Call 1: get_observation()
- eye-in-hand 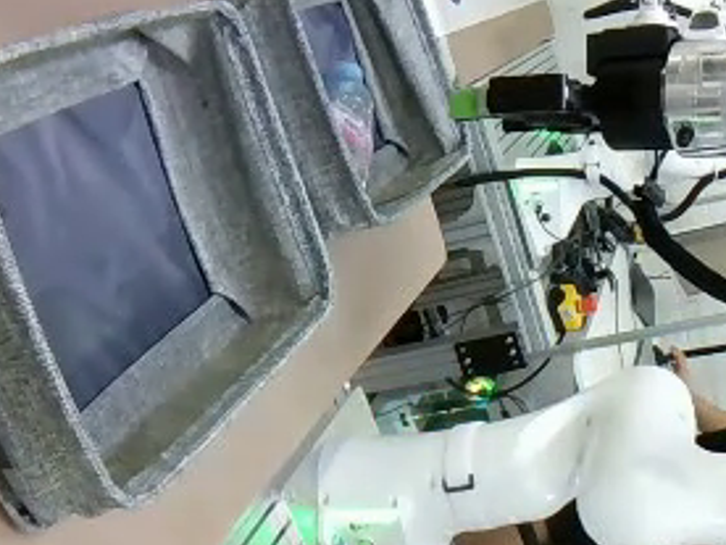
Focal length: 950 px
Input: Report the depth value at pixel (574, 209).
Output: 2.24 m.
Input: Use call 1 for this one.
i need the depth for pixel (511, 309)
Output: 2.04 m.
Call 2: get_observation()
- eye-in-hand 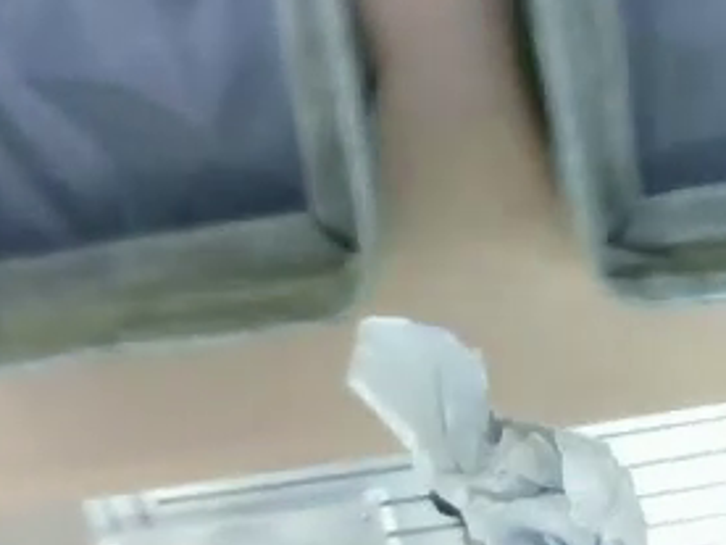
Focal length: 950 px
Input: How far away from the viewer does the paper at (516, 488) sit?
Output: 0.13 m.
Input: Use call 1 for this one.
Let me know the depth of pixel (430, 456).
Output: 0.96 m.
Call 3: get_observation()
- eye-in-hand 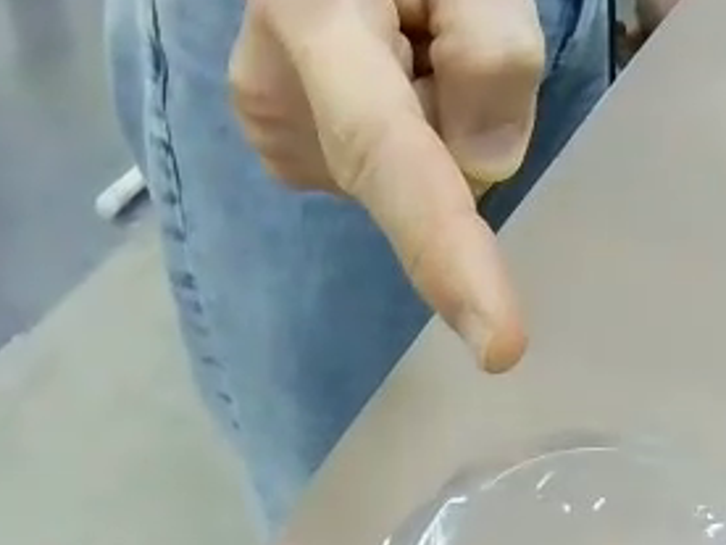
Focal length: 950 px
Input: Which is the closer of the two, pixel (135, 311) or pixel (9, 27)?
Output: Pixel (135, 311).
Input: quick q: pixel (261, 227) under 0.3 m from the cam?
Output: No.
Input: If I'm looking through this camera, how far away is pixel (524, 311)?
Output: 0.30 m.
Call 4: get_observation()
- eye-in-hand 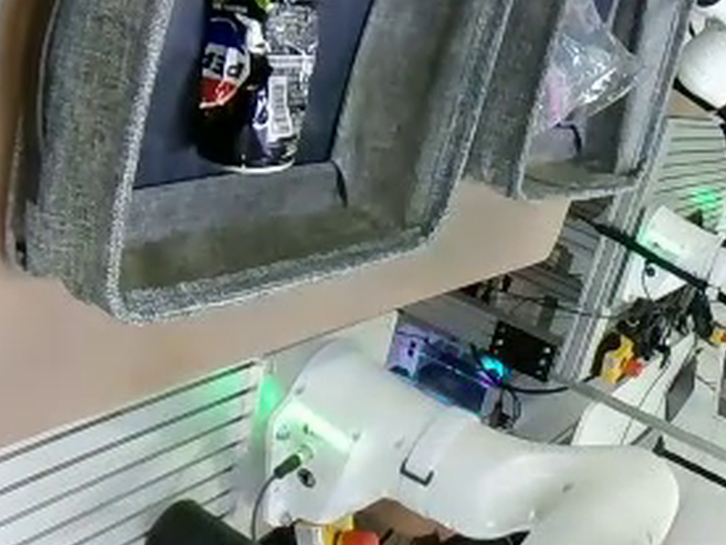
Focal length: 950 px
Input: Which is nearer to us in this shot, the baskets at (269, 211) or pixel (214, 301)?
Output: Pixel (214, 301).
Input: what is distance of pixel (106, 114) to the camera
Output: 0.37 m.
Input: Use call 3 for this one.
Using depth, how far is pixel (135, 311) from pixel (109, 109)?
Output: 0.85 m.
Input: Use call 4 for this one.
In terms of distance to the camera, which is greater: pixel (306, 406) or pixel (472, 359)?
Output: Pixel (472, 359).
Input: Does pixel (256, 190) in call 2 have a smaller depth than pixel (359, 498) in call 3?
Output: No.
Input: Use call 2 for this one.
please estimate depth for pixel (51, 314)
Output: 0.49 m.
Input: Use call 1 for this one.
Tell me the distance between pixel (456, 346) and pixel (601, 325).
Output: 0.43 m.
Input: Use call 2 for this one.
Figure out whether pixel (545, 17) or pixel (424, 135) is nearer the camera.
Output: Pixel (545, 17).
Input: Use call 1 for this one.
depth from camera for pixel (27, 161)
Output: 0.52 m.
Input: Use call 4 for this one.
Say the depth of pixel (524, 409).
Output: 2.23 m.
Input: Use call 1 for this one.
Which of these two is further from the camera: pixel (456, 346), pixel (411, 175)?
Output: Pixel (456, 346).
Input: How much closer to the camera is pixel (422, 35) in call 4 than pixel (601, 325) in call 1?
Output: 1.73 m.
